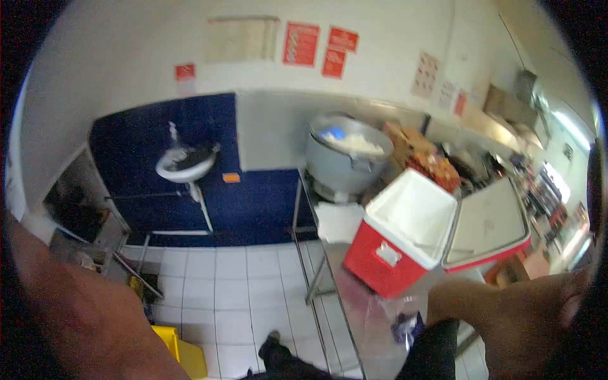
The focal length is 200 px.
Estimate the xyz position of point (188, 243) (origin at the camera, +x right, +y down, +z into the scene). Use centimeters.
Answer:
(-119.7, 55.8, 169.5)

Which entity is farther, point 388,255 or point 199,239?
point 199,239

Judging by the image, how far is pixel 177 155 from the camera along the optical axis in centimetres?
108.4

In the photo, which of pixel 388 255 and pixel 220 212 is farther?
pixel 220 212

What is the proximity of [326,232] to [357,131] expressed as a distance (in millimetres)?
704

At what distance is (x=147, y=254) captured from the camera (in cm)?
139.0

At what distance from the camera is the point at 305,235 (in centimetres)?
177.6

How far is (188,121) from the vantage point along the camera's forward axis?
3.499 ft

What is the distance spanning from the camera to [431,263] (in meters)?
0.478

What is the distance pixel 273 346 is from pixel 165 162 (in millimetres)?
1415

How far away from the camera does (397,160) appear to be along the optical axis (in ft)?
3.758

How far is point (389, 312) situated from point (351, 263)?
28.9 cm

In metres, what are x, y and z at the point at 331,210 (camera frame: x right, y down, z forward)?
(0.151, 0.119, 1.086)

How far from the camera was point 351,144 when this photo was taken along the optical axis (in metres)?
1.122

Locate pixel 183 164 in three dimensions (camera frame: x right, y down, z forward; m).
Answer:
(-0.808, -0.161, 1.106)

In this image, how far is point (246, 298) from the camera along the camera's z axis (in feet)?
4.577

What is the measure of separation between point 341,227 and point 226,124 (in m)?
0.964

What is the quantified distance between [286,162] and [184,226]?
1.164 meters

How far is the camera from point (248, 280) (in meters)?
1.526

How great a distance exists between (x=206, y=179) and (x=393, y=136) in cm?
140.8
